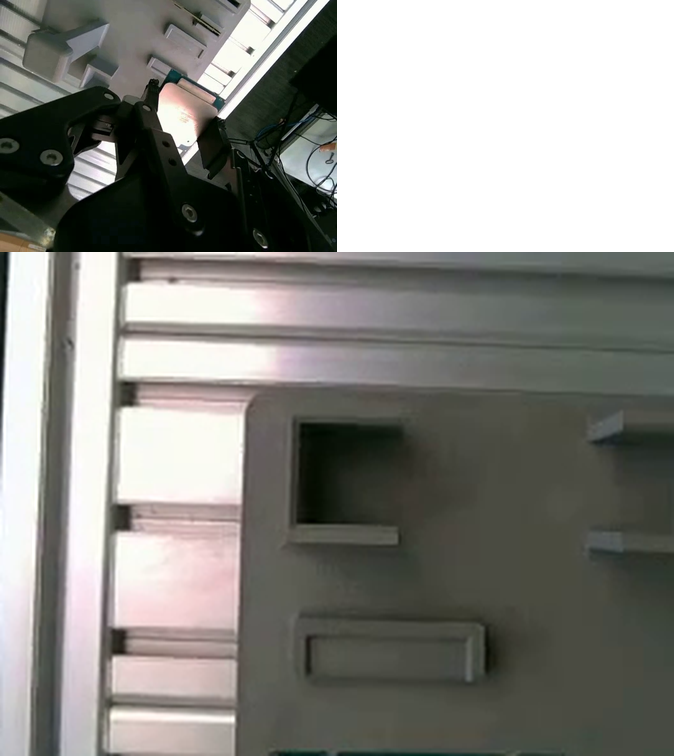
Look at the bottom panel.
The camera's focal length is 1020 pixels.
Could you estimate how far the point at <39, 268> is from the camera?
326 millimetres

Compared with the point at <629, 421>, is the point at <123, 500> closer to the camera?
nope

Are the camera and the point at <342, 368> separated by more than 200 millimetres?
yep

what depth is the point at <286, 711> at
316 millimetres

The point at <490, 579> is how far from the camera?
316 millimetres

